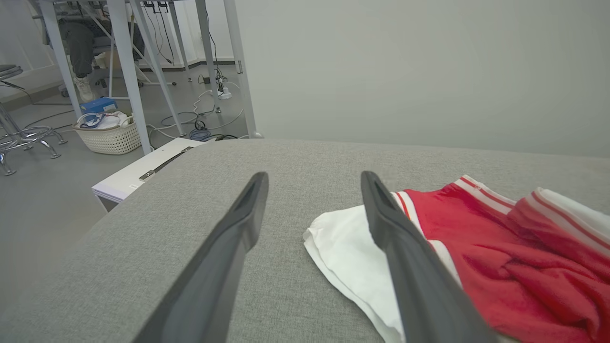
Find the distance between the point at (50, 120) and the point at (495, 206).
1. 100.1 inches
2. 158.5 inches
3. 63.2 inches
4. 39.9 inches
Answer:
1
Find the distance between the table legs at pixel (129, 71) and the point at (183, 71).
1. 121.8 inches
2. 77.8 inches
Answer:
2
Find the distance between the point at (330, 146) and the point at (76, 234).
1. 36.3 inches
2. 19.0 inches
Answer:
1
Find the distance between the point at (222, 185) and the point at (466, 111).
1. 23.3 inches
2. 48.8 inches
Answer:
1
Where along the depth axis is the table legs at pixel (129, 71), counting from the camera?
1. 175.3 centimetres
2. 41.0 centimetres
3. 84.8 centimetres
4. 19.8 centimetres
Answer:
3
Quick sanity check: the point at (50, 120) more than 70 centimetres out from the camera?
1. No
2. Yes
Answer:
2
